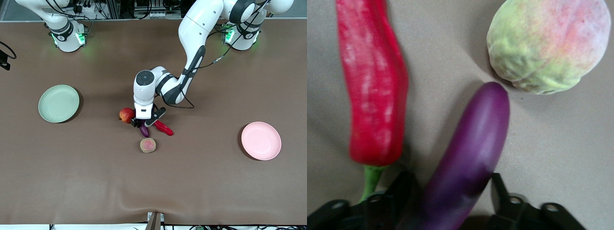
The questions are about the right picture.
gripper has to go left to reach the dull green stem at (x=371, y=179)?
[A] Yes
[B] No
A

